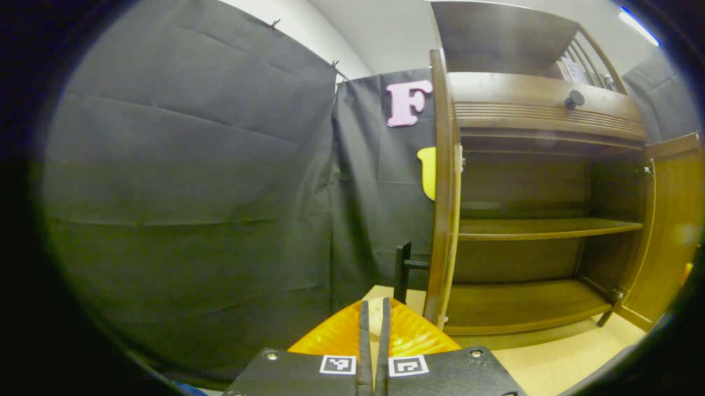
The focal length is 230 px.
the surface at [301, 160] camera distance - 104.0 cm
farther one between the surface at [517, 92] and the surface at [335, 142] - the surface at [335, 142]
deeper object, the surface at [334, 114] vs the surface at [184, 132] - the surface at [334, 114]
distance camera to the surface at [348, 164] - 117.6 cm
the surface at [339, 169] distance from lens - 119.4 cm
